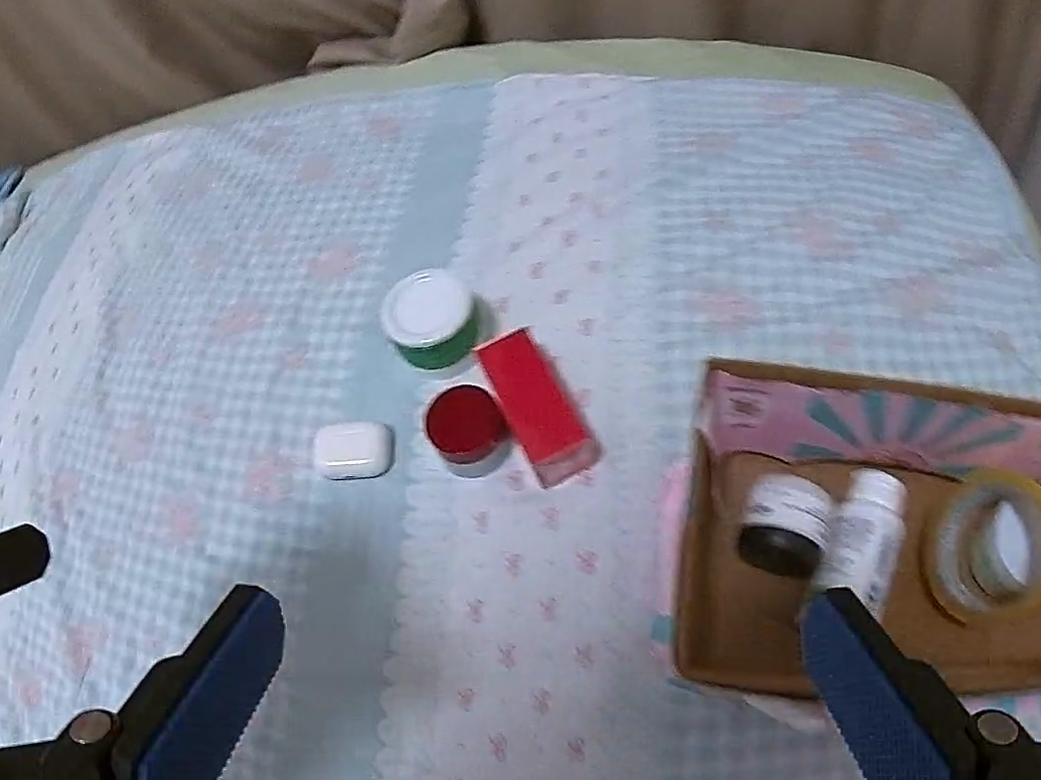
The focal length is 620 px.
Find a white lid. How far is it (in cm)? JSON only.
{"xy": [433, 318], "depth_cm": 43.5}
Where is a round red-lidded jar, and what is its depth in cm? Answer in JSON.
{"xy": [468, 430], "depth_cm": 40.6}
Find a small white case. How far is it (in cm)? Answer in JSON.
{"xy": [353, 449], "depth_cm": 44.3}
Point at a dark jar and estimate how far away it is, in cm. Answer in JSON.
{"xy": [784, 528], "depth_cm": 33.0}
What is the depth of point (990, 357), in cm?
39.5
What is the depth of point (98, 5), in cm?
61.3
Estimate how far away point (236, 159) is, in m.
0.652
